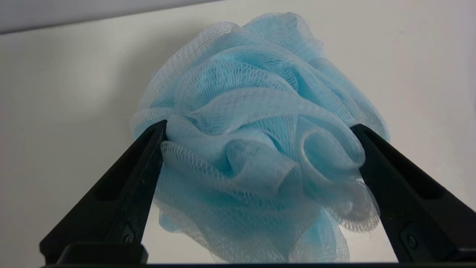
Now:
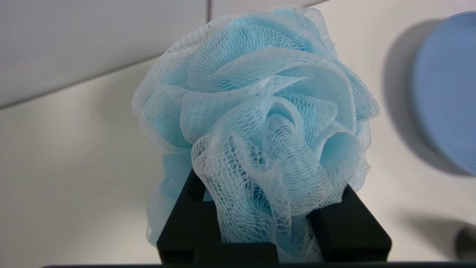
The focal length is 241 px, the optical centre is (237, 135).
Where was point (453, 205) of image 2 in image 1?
out of view
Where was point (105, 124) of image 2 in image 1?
[149, 71]
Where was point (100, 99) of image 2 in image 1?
[147, 38]
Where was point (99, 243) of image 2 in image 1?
hidden
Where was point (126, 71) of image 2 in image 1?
[183, 10]
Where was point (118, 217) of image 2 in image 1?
hidden
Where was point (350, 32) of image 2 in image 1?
[456, 12]
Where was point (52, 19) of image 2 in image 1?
out of view
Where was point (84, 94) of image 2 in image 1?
[129, 29]
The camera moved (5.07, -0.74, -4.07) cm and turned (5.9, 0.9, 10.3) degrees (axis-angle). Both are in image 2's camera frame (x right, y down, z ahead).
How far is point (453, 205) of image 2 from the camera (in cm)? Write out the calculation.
Match in image 1: out of view, so can't triangulate
Estimated depth ≈ 27.2 cm
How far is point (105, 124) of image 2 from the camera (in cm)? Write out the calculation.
Match in image 1: (149, 71)
Lens distortion: small
Without the rotation = (149, 71) rotated by (-5.9, -0.9, -10.3) degrees = (139, 113)
Parallax in x = 139 - 105 = 34 px
Pixels from centre = 139 - 237 = -98 px
Depth = (focal length · move right - pixels from centre · move ahead) / parallax = (241 · 5.07 - (-98) · (-4.07)) / 34 = (1221.87 - 398.86) / 34 = 823.01 / 34 = 24.2 cm
